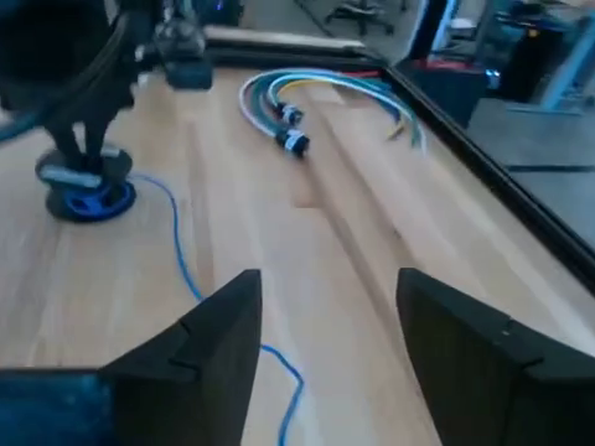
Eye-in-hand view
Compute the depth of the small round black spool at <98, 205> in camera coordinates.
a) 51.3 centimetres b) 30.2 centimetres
b

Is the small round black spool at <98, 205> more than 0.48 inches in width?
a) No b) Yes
b

